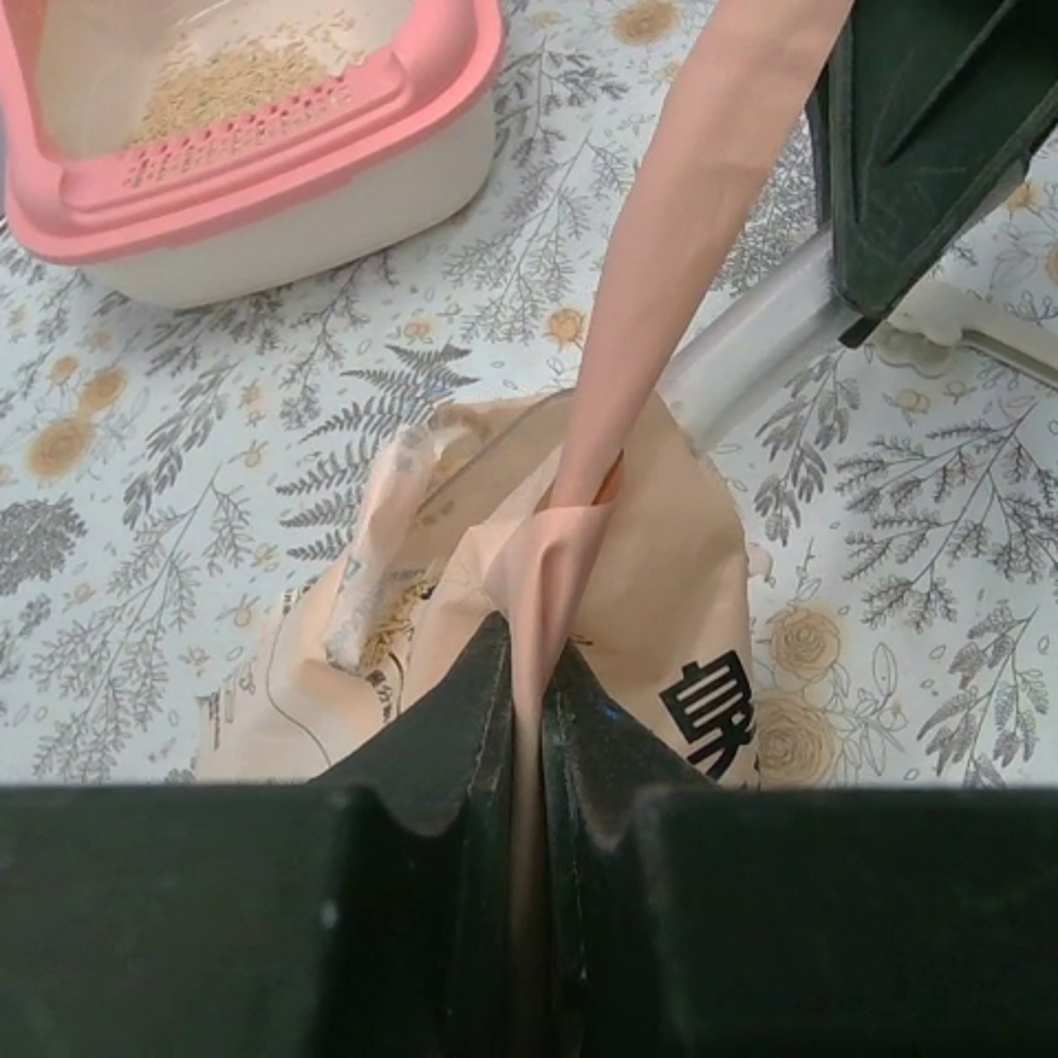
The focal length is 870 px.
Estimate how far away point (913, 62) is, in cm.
20.7
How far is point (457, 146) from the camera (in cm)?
43.3
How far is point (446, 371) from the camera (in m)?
0.44
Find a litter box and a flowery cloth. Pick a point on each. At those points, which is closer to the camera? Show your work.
Litter box: pixel (225, 148), depth ≈ 41.2 cm
Flowery cloth: pixel (98, 479), depth ≈ 46.3 cm
Depths: 41.2 < 46.3
Closer: litter box
